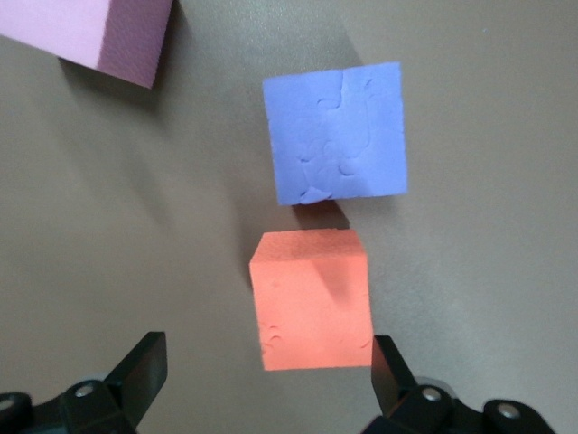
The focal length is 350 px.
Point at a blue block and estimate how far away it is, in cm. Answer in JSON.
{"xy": [336, 121], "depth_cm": 16.0}
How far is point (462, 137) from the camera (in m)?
0.215
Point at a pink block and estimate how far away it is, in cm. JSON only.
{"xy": [113, 36], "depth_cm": 16.3}
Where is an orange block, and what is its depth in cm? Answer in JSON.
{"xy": [308, 273], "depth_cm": 17.7}
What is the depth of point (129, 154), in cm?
22.7
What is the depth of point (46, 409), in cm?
10.3
